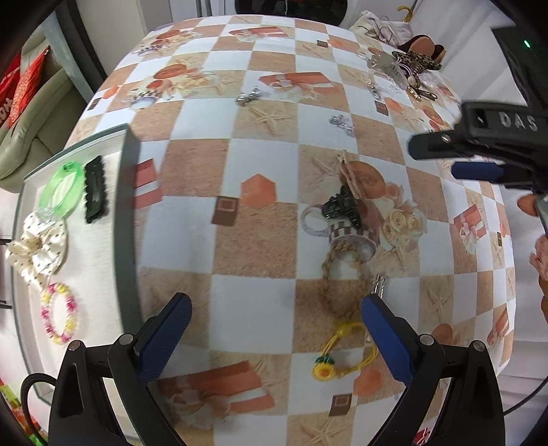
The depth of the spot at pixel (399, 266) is 0.18 metres.
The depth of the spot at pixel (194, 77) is 0.21 metres.
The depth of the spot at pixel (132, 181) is 0.16 metres.
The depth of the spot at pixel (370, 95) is 0.23 metres.
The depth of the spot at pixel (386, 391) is 0.15 metres.
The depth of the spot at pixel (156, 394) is 0.12 metres.
